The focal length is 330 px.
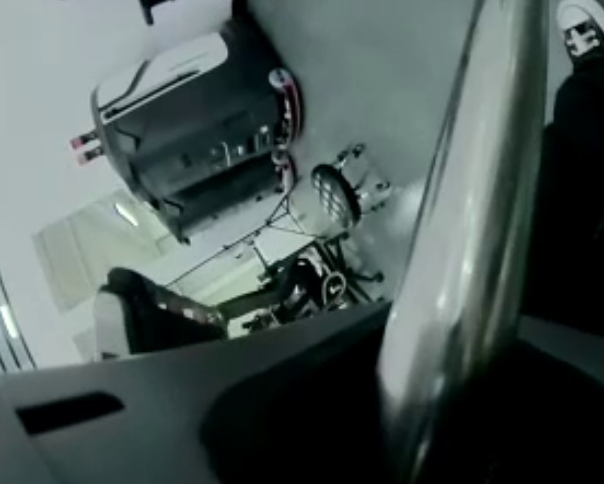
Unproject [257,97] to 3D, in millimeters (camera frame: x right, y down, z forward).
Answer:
(-278, -757, 1749)

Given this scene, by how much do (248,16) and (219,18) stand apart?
0.585 ft

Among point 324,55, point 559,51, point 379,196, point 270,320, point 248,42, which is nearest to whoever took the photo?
point 559,51

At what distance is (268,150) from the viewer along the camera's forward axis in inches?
85.18

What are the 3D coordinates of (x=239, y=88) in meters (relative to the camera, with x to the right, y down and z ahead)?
(-0.379, -0.800, 1.745)

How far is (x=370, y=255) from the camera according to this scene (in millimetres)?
2237

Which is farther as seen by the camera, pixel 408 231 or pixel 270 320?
pixel 270 320

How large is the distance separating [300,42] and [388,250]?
1.25 m

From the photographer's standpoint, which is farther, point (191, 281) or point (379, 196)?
point (191, 281)

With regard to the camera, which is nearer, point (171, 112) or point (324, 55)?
point (324, 55)

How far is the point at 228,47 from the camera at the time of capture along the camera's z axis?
1.77 meters

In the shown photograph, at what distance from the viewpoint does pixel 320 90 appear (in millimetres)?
1570

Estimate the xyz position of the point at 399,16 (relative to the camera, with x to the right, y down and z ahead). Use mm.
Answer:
(264, -694, 840)

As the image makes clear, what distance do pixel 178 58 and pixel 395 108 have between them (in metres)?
1.34

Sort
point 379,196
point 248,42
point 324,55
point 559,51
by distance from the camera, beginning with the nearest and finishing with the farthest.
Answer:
point 559,51 → point 324,55 → point 379,196 → point 248,42

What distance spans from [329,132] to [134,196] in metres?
1.09

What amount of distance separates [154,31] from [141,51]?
0.470 feet

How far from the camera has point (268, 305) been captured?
2497 millimetres

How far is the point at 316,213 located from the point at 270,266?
0.76 meters

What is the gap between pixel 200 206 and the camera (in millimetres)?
2570

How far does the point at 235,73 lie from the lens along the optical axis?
5.739 ft

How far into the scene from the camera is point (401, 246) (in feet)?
5.78

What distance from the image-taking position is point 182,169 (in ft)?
6.13
